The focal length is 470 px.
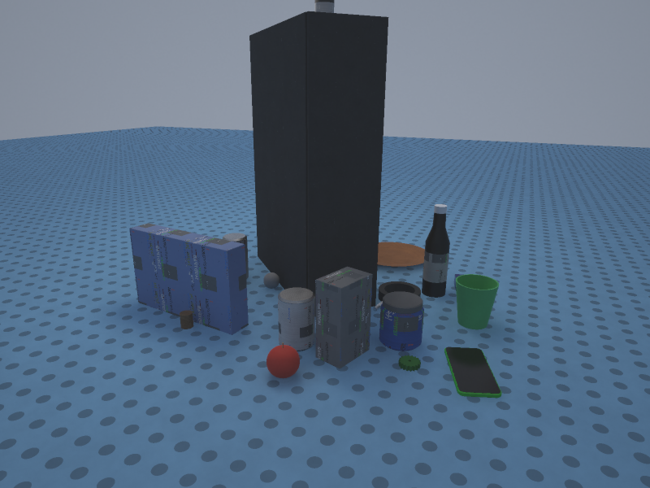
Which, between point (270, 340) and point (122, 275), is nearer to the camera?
point (270, 340)

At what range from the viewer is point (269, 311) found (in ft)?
3.65

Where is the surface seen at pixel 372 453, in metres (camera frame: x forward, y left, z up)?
(0.680, -0.068, -0.300)

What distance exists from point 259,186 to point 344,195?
41.1 centimetres

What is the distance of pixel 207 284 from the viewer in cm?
100.4

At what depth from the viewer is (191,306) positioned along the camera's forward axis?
1051mm

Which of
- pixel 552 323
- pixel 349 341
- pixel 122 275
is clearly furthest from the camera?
pixel 122 275

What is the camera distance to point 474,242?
5.377 ft

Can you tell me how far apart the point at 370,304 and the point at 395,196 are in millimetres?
1502

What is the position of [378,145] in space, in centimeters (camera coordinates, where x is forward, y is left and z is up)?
(102.7, -11.5, 21.4)

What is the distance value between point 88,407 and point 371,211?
666 millimetres

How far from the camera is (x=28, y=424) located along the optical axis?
2.401ft

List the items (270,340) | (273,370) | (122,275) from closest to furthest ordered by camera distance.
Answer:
(273,370) → (270,340) → (122,275)

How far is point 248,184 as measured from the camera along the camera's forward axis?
8.631 ft

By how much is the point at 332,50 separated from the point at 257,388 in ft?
2.14

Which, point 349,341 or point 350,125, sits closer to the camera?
point 349,341

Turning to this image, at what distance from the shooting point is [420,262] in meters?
1.40

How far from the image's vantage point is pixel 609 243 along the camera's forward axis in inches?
64.68

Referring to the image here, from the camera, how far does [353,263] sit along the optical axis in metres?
1.09

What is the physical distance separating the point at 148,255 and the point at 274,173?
366mm

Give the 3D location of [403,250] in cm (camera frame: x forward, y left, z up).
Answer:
(153.5, -25.4, -2.0)

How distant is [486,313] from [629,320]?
0.35 meters
